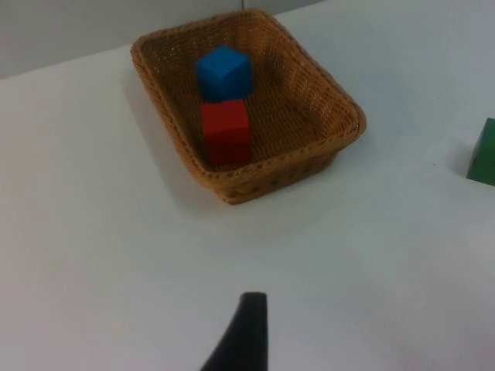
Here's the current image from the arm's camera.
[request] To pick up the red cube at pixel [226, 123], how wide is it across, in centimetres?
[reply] 4.8 centimetres
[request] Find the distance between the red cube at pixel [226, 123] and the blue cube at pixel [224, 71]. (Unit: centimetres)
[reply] 9.5 centimetres
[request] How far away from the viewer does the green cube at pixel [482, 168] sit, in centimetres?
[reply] 50.7 centimetres
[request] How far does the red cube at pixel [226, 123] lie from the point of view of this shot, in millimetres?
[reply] 509 millimetres
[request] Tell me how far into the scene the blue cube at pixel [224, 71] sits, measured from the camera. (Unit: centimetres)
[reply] 57.1 centimetres
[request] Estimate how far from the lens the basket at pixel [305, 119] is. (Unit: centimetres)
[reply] 58.2 centimetres
